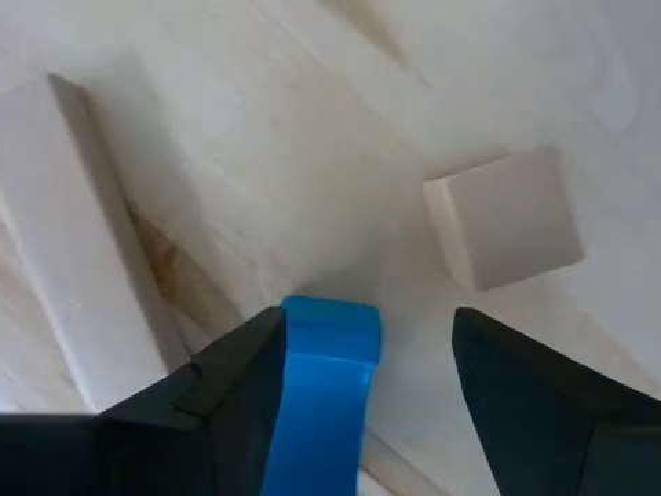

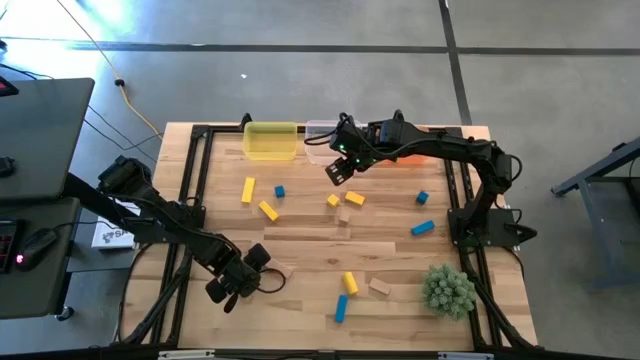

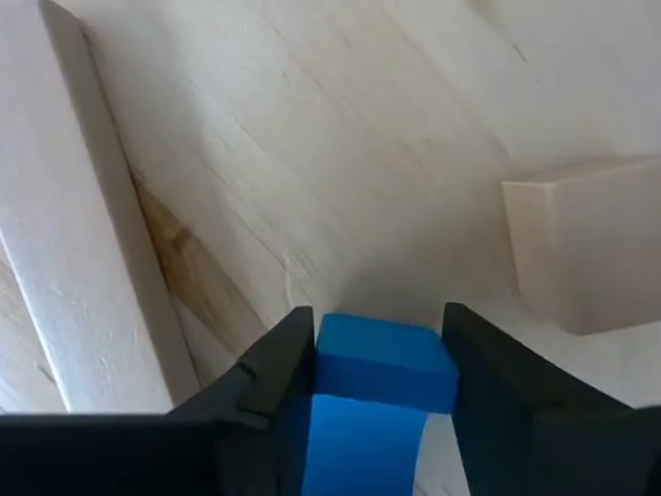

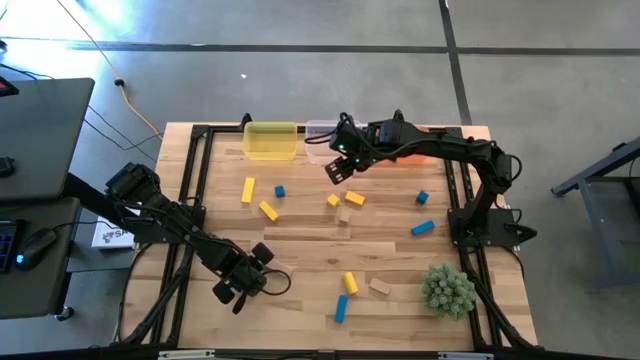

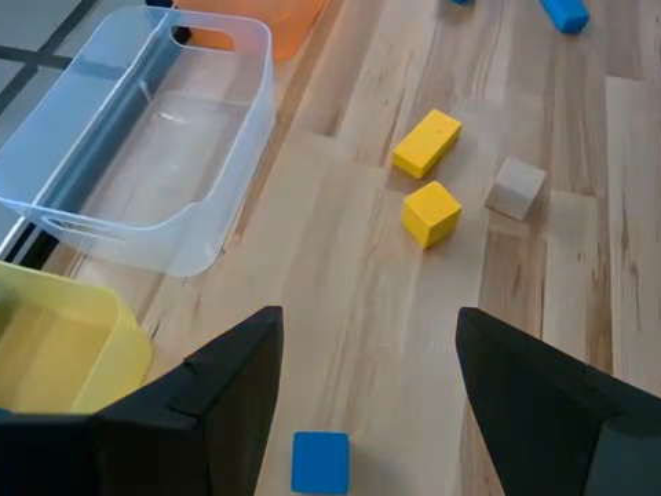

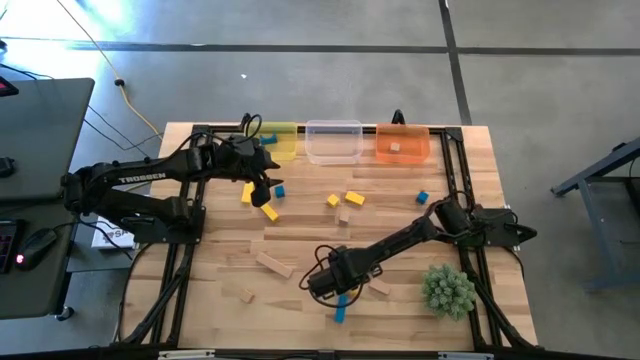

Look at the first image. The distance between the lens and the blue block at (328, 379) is 115 millimetres.
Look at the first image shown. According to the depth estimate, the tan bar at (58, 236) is 132 millimetres from the camera.
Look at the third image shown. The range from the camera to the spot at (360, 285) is 115 millimetres.
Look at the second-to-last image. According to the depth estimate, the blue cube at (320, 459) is 237 millimetres from the camera.
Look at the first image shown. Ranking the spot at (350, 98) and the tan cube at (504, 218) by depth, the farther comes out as the spot at (350, 98).
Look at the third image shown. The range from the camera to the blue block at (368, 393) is 86 millimetres.
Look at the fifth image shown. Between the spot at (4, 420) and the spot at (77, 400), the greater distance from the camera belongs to the spot at (77, 400).
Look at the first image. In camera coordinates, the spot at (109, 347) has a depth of 134 millimetres.
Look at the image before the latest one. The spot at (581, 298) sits 304 millimetres from the camera.
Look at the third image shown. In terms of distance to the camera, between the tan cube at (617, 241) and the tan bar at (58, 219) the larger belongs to the tan bar.
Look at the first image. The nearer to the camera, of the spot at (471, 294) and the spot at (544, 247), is the spot at (544, 247).
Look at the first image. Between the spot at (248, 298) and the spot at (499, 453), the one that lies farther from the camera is the spot at (248, 298).
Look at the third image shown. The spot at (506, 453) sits 69 millimetres from the camera.
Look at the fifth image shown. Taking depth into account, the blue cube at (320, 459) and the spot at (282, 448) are 39 millimetres apart.
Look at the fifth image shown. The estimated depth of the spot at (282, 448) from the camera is 267 millimetres.
